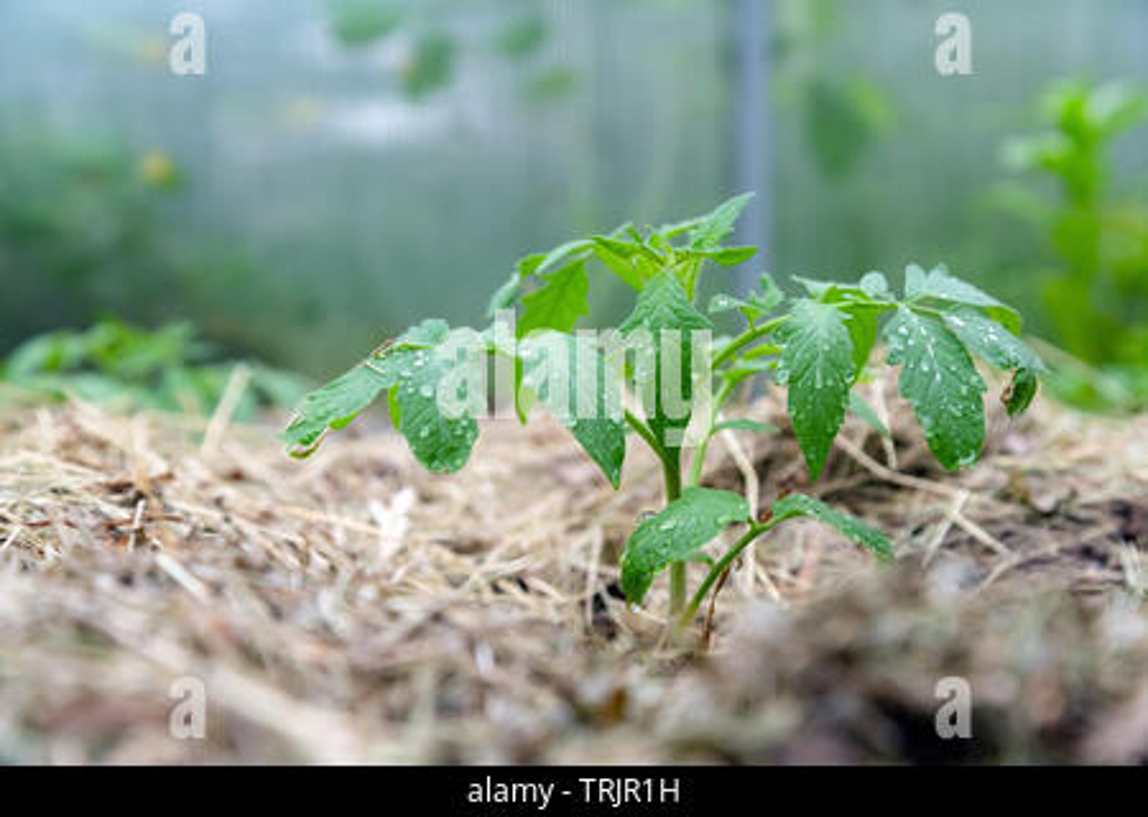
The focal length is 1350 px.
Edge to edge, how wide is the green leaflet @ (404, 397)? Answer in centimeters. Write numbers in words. Three centimetres.
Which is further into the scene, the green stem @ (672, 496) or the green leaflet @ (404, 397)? The green stem.
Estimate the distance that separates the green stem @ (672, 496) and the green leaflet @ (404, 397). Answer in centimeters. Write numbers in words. Nine centimetres.
